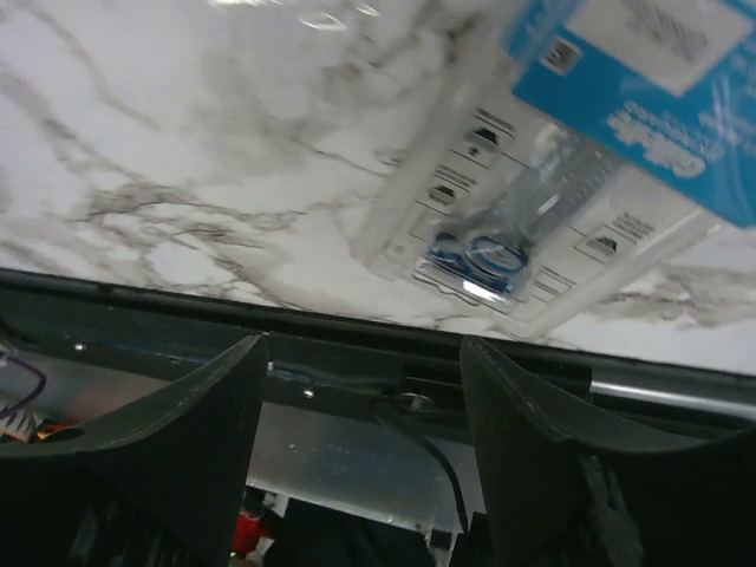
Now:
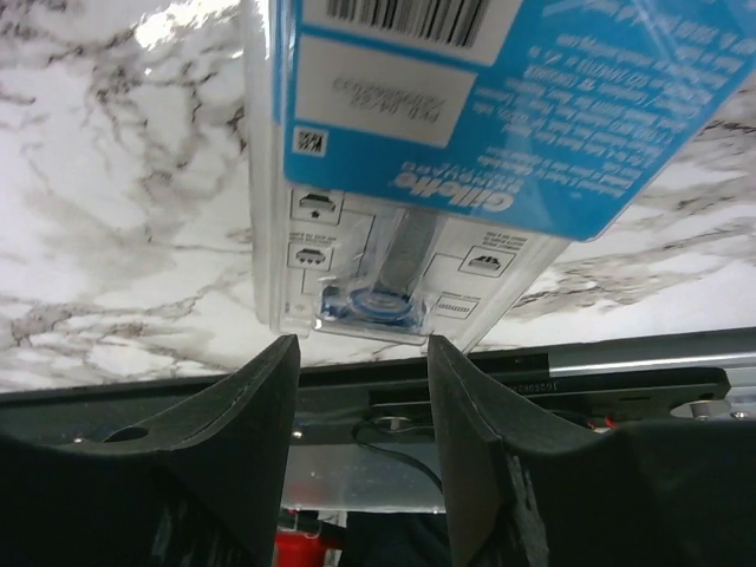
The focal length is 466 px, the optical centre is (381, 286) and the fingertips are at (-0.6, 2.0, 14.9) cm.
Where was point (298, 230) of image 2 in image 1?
[447, 164]
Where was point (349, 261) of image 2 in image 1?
[476, 210]
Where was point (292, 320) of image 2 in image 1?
[384, 261]
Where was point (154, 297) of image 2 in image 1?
[259, 201]
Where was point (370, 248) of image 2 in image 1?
[508, 199]
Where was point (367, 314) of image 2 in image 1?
[480, 264]
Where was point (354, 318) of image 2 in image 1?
[457, 269]
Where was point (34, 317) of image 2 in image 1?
[125, 193]
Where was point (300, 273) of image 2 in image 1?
[421, 211]
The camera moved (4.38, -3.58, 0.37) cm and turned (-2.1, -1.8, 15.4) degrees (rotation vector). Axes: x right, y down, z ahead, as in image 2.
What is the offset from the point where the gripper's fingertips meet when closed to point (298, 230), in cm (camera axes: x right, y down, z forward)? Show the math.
In image 1: (447, 164)
Lens distortion: small
Corrected for the turn = (447, 164) rotated by (2.1, 1.8, -15.4) degrees = (425, 130)
Shift in x = 425 - 298 = 127 px
Pixels from centre = 425 - 381 = 44 px
Depth = (focal length · move right - pixels from centre · move ahead) / shift = (466 · 4.38 - 44 · 0.37) / 127 = (2041.08 - 16.28) / 127 = 2024.8 / 127 = 15.9 cm
Right of the camera = (x - centre x) · depth / focal length = (298 - 381) · 15.9 / 466 = -2.8 cm
Down from the camera = (y - centre y) · depth / focal length = (230 - 286) · 15.9 / 466 = -1.9 cm
From the fingertips = (right, down, depth) - fingertips = (-2.8, -1.9, 15.9) - (-0.6, 2.0, 14.9) = (-2.2, -3.9, 1.0) cm
Would the fingertips close on that exact spot? no
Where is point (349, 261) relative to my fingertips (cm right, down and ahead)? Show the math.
In image 1: (476, 210)
Lens distortion: small
Corrected for the turn = (476, 210) rotated by (2.1, 1.8, -15.4) degrees = (466, 167)
Shift in x = 466 - 349 = 117 px
Pixels from centre = 466 - 381 = 85 px
Depth = (focal length · move right - pixels from centre · move ahead) / shift = (466 · 4.38 - 85 · 0.37) / 117 = (2041.08 - 31.45) / 117 = 2009.63 / 117 = 17.2 cm
Right of the camera = (x - centre x) · depth / focal length = (349 - 381) · 17.2 / 466 = -1.2 cm
Down from the camera = (y - centre y) · depth / focal length = (261 - 286) · 17.2 / 466 = -0.9 cm
From the fingertips = (right, down, depth) - fingertips = (-1.2, -0.9, 17.2) - (-0.6, 2.0, 14.9) = (-0.6, -2.9, 2.3) cm
Would the fingertips close on that exact spot? no
